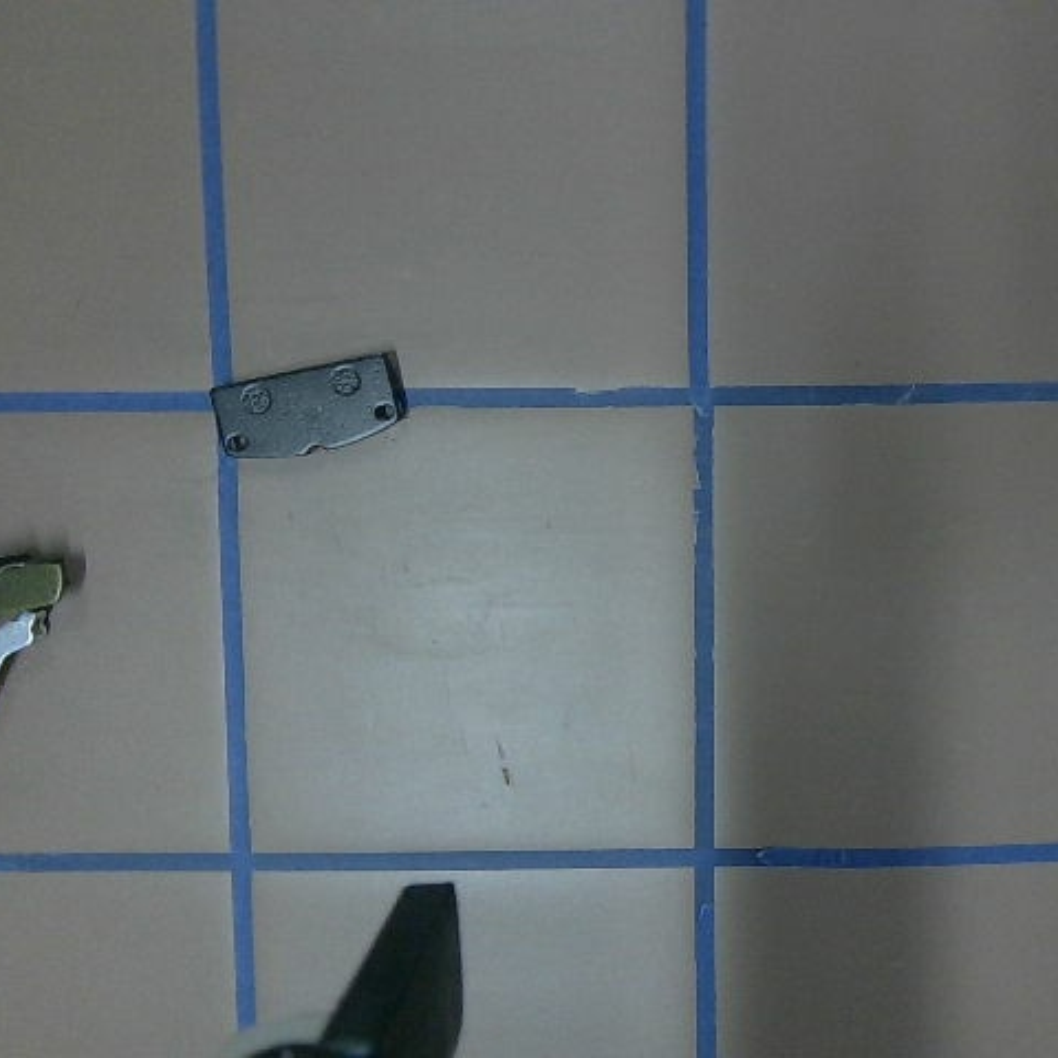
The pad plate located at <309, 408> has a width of 4.1 cm.
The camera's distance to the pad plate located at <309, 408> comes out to 50.5 cm.
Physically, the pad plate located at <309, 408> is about 9.3 cm in length.
